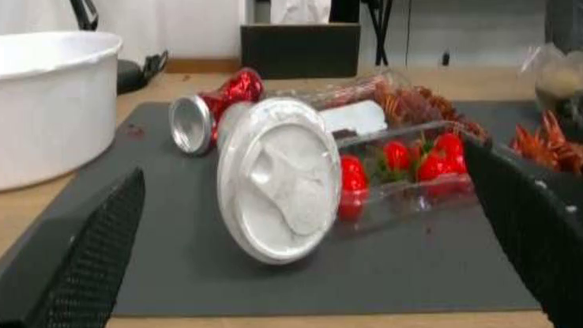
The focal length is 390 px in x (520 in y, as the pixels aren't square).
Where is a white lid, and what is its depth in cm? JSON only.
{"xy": [278, 173], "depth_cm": 26.3}
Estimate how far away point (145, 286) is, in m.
0.280
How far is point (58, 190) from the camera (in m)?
0.390
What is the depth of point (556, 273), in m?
0.084
